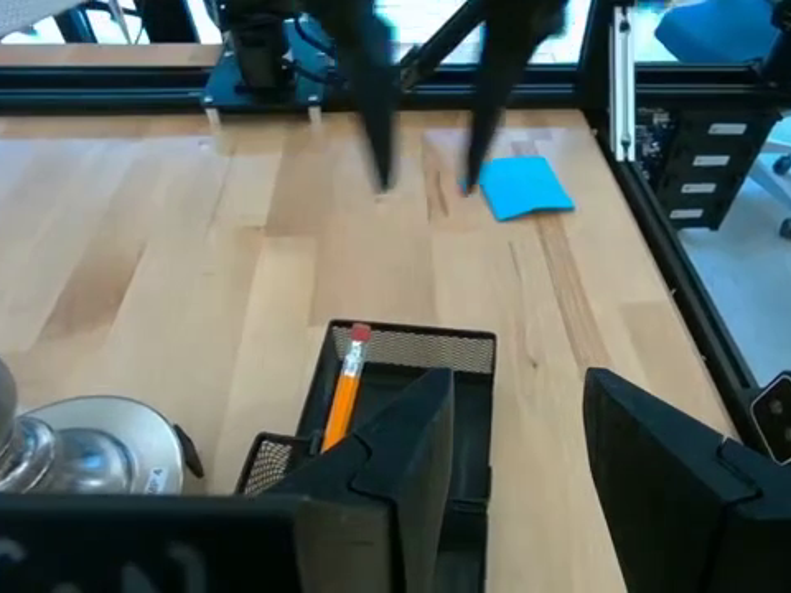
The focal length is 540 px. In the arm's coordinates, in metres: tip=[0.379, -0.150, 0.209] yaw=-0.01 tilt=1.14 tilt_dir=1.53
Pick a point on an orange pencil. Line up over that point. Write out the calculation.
Orange pencil: pixel (343, 387)
Spot straight below the gripper: below the picture
Gap right in the picture ≈ -0.050 m
Gap up in the picture ≈ 0.061 m
Picture right, in the arm's axes = (cos(yaw), sin(yaw)) = (cos(-0.01), sin(-0.01)) = (1.000, -0.010)
Picture up, in the arm's axes = (-sin(yaw), cos(yaw)) = (0.010, 1.000)
Move = gap right × picture right + gap up × picture up = -0.050 × (1.000, -0.010) + 0.061 × (0.010, 1.000) = (-0.049, 0.061) m
Goal = tip + move = (0.379, -0.150) + (-0.049, 0.061) = (0.330, -0.089) m
Length of the move = √((-0.049)² + 0.061²) = 0.078 m
Lined up before moving (within 0.02 m)? 0.078 ≥ 0.02, so no
